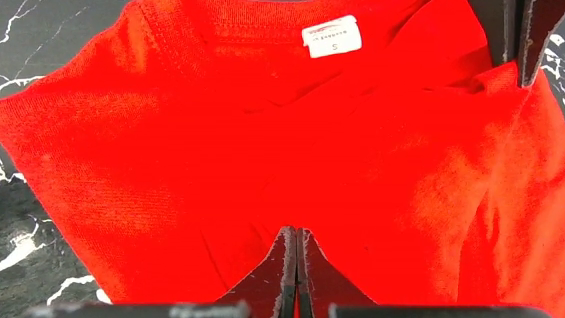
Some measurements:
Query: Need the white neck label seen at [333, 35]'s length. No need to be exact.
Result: 3 cm
